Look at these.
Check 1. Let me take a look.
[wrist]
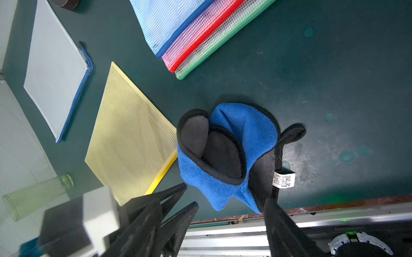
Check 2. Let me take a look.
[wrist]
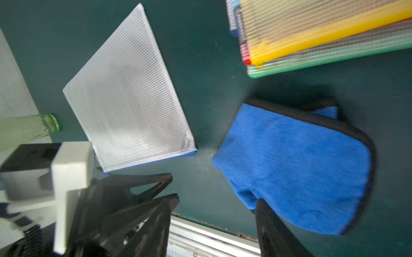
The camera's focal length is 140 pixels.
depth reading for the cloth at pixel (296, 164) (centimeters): 15.9
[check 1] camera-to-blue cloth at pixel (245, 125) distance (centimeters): 20.9
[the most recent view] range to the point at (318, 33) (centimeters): 13.4
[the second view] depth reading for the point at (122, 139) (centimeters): 34.3
